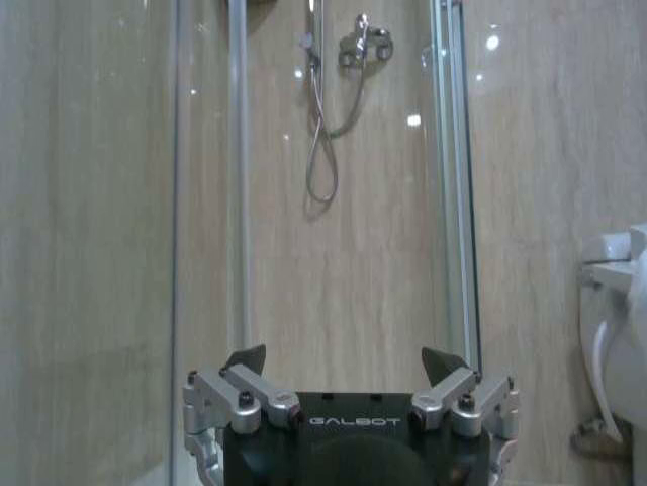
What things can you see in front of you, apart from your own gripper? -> I can see a shower hose, a shower mixer tap, glass shower panels with metal frames, beige walls and part of a white toilet.
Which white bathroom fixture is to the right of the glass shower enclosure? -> The toilet
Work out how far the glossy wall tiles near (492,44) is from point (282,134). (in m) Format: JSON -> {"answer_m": 0.83}
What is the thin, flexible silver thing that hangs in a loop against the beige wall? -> A shower hose
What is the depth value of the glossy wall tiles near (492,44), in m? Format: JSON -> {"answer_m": 1.21}
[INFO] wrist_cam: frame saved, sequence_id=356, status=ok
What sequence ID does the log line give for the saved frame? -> 356
